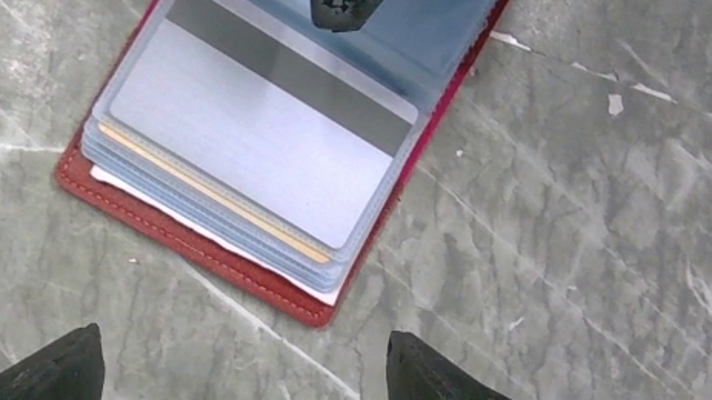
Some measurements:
[request] Please tell me the depth of the red card holder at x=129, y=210 as seen from the camera. Answer in cm. A rough figure will do. Answer in JSON.
[reply] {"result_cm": 22}
[request] How much reach is still needed along the approach axis to get level with the grey strip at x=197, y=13 (cm)? A rough figure will do. Answer in JSON.
[reply] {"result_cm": 11}
[request] is the gripper right of the grey strip
Answer in JSON.
[reply] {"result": true}
[request] How much do the fingers need to go left or right to get in line with the red card holder (cm)? A rough figure will do. Answer in JSON. Use signs: + is right.
[reply] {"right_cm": -4}
